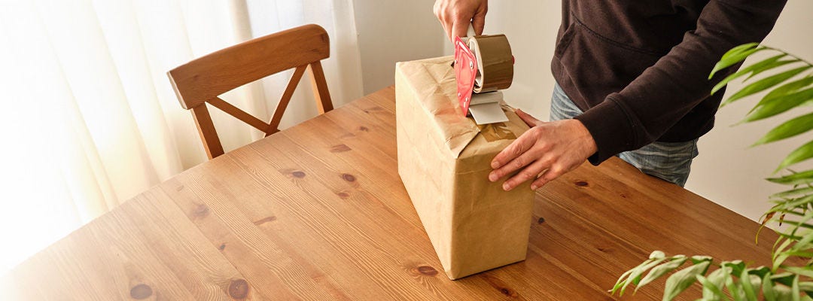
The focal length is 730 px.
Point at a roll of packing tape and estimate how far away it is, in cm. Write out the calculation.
Pixel: (491, 62)
Edges: (489, 35), (495, 90)
Size in pixels = √((495 − 489)² + (90 − 35)²) = 55 px
True size ≈ 8.9 cm
Depth = focal length × true size ÷ size in pixels = 730 × 8.9 ÷ 55 = 118.1 cm
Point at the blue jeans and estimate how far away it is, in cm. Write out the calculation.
Pixel: (643, 157)
Edges: (550, 103), (689, 170)
Size in pixels = √((689 − 550)² + (170 − 103)²) = 154 px
True size ≈ 33.5 cm
Depth = focal length × true size ÷ size in pixels = 730 × 33.5 ÷ 154 = 158.8 cm
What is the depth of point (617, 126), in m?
1.245
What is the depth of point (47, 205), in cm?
194.9
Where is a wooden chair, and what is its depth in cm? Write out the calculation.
Pixel: (250, 70)
Edges: (181, 104), (329, 47)
Size in pixels = √((329 − 181)² + (104 − 47)²) = 159 px
True size ≈ 37.0 cm
Depth = focal length × true size ÷ size in pixels = 730 × 37.0 ÷ 159 = 169.9 cm
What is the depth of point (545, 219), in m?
1.399
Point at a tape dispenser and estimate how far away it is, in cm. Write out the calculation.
Pixel: (483, 75)
Edges: (481, 35), (485, 123)
Size in pixels = √((485 − 481)² + (123 − 35)²) = 88 px
True size ≈ 14.5 cm
Depth = focal length × true size ÷ size in pixels = 730 × 14.5 ÷ 88 = 120.3 cm
